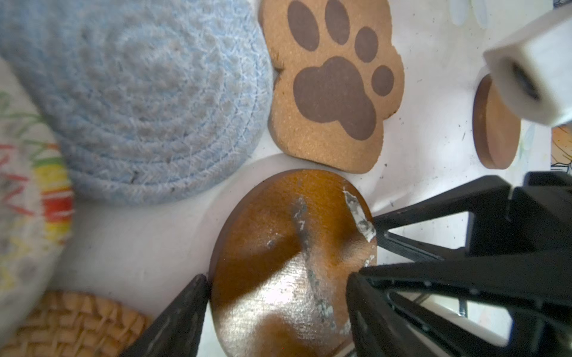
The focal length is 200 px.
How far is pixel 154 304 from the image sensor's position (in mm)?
88

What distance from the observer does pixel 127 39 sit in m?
0.076

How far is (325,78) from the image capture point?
12.1 cm

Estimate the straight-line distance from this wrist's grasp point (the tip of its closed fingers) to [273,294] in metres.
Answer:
0.009

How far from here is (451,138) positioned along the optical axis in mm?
202

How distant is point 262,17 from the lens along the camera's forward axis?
0.103m

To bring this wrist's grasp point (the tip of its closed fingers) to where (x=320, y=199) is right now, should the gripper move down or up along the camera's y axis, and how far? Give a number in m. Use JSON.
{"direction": "up", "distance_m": 0.036}

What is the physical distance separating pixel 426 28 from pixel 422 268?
0.192 m

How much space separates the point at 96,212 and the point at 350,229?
12.6 cm

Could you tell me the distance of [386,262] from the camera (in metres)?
0.161

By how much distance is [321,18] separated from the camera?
0.118m

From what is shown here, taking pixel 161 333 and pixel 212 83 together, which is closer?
pixel 161 333

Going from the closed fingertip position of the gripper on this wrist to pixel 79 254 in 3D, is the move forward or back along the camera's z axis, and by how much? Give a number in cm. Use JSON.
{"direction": "back", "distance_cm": 1.7}

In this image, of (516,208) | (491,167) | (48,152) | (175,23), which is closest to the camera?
(48,152)

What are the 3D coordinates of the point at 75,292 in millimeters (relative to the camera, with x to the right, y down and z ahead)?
(-75, 42, 74)

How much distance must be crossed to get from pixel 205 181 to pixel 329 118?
8.0cm

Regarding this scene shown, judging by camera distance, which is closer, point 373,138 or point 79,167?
point 79,167

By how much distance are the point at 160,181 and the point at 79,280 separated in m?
0.045

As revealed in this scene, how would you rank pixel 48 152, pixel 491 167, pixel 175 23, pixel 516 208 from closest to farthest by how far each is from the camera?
1. pixel 48 152
2. pixel 175 23
3. pixel 516 208
4. pixel 491 167

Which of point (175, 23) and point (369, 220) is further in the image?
point (369, 220)

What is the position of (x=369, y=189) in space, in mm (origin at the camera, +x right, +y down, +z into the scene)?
(67, 12, 149)

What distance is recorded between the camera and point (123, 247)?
3.26 inches

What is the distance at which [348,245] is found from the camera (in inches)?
4.85

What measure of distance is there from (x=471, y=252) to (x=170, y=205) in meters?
0.174

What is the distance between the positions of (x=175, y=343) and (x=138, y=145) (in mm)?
70

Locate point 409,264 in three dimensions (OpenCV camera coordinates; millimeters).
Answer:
(62, 41, 95)

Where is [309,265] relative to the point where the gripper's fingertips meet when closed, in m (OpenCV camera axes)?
(0.018, -0.003, 0.016)
